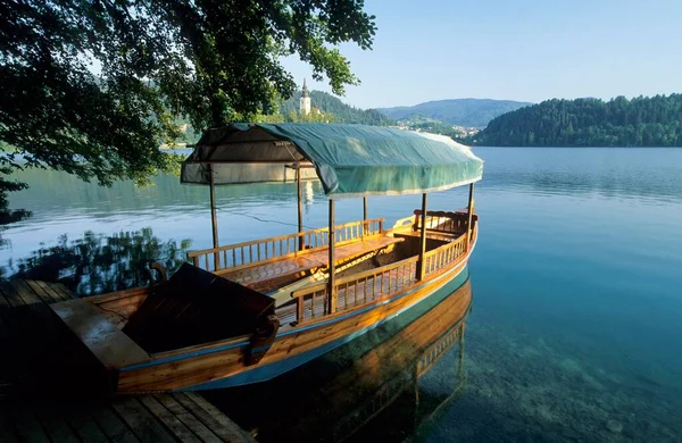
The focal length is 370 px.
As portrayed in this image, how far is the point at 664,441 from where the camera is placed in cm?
525

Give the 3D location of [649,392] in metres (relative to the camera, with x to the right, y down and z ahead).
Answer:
(5.36, 2.97, 6.40)

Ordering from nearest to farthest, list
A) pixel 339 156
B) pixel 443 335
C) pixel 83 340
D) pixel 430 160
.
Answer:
pixel 83 340
pixel 339 156
pixel 430 160
pixel 443 335

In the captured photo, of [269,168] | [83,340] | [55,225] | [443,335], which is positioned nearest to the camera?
[83,340]

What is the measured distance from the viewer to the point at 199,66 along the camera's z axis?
991cm

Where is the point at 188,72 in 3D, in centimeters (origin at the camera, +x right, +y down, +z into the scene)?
(-439, -429, 1060)

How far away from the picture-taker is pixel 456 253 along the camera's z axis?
998cm

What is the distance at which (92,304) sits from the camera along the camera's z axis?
5.42 m

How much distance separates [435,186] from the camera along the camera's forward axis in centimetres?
680

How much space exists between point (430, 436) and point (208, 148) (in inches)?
262

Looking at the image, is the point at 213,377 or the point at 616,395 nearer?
the point at 213,377

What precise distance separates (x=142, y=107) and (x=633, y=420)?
45.1ft

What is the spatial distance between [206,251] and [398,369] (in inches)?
172

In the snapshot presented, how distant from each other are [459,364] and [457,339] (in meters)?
1.02

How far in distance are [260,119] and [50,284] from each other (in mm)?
8253

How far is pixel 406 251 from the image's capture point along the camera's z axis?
11008 millimetres

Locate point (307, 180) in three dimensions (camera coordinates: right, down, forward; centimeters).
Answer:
(-97, -120, 1071)

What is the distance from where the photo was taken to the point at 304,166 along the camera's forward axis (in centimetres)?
987

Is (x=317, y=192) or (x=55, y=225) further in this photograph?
(x=317, y=192)

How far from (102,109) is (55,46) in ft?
5.82

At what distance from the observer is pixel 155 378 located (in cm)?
429

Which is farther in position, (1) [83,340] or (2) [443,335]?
(2) [443,335]

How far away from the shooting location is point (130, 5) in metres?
8.68
